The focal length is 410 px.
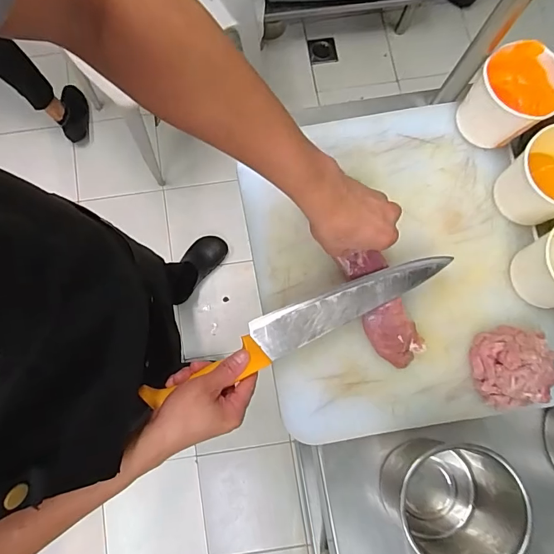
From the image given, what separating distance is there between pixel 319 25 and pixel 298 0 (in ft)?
0.717

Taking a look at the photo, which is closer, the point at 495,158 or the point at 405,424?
the point at 405,424

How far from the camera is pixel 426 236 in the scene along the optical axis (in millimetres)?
535

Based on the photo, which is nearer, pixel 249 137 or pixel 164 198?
pixel 249 137

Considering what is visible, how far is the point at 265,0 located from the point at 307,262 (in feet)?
4.059

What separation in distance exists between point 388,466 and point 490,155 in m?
0.411

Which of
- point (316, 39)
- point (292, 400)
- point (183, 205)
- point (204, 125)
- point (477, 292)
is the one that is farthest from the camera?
point (316, 39)

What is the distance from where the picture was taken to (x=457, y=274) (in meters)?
0.526

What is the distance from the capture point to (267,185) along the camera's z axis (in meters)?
0.527

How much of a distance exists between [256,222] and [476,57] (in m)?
0.317

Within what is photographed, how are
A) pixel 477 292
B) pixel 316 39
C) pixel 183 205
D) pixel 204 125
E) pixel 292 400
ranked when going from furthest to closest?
1. pixel 316 39
2. pixel 183 205
3. pixel 477 292
4. pixel 292 400
5. pixel 204 125

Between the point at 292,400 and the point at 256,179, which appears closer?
the point at 292,400

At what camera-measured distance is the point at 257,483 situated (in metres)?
1.225

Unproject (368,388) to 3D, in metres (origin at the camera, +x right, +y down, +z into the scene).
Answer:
(0.104, 0.130, 0.485)

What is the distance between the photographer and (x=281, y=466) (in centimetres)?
123.1

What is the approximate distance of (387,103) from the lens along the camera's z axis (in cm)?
58.7

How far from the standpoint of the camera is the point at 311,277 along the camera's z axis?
20.16 inches

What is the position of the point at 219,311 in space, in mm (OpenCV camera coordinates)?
(-190, 113, 1329)

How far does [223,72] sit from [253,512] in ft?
4.113

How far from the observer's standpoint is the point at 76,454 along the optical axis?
13.57 inches

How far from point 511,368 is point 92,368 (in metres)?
0.426

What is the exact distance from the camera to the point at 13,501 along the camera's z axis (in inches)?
9.15

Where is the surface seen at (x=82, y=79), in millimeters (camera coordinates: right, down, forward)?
(-680, -684, 1414)
